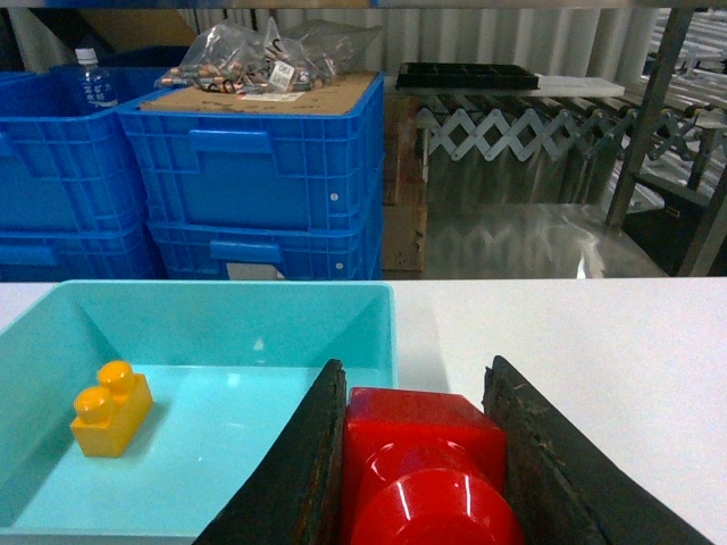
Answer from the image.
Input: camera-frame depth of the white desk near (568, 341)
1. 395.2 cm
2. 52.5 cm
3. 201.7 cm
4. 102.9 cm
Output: 2
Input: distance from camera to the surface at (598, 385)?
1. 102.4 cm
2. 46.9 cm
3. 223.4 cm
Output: 2
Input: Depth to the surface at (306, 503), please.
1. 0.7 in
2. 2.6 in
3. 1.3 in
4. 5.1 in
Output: 2
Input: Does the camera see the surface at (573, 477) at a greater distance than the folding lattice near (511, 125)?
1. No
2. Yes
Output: 1
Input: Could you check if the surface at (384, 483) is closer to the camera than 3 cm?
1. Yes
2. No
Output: 2
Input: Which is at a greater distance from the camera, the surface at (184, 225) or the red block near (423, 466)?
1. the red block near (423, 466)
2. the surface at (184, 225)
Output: 2
